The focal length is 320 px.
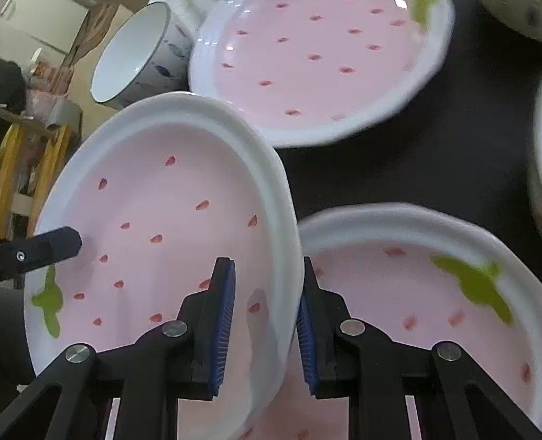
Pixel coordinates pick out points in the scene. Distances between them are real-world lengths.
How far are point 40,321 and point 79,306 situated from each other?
32mm

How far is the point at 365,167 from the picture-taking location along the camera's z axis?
0.590ft

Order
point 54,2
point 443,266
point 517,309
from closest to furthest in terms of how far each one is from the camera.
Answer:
1. point 517,309
2. point 443,266
3. point 54,2

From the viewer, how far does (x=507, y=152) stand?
0.138 m

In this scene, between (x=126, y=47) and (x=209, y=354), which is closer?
(x=209, y=354)

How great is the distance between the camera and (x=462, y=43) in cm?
15.8

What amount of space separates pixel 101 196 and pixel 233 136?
0.106 meters

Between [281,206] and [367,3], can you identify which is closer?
[281,206]

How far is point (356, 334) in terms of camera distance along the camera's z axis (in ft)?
0.261

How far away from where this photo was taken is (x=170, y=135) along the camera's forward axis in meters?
0.155

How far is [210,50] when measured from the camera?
235 mm

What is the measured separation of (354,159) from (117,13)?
222.1 centimetres

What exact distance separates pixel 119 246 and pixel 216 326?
11.7cm

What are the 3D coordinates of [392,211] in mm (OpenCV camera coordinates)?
(55, -3, 139)

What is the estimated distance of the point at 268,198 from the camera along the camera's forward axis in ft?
0.368

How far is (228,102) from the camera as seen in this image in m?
0.224

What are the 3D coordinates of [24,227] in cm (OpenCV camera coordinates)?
(-131.5, 7.9, 136.2)

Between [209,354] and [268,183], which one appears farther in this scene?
[268,183]

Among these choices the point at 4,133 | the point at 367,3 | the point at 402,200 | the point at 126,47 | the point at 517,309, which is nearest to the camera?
the point at 517,309

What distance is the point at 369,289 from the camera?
6.09 inches

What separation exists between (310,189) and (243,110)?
7.8cm

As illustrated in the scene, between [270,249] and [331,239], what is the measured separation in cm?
5.4

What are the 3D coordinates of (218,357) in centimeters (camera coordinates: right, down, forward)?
(-1.3, 3.6, 7.9)
